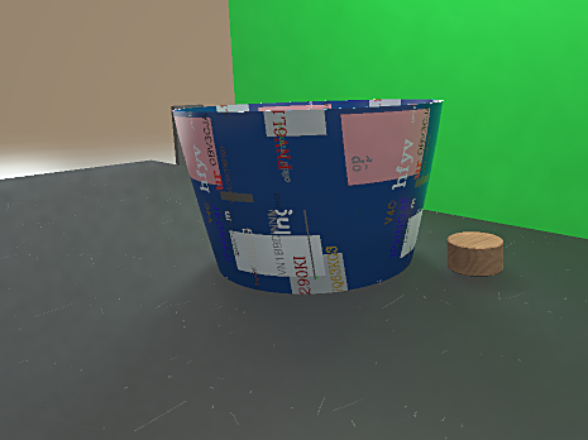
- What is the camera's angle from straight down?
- 75°
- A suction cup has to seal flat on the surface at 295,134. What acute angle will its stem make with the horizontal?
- 8°
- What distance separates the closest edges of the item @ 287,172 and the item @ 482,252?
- 2.9 cm
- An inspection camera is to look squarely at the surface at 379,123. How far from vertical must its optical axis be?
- 82°
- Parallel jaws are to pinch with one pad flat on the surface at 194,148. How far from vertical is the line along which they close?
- 80°
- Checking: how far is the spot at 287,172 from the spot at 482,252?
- 19.2 cm
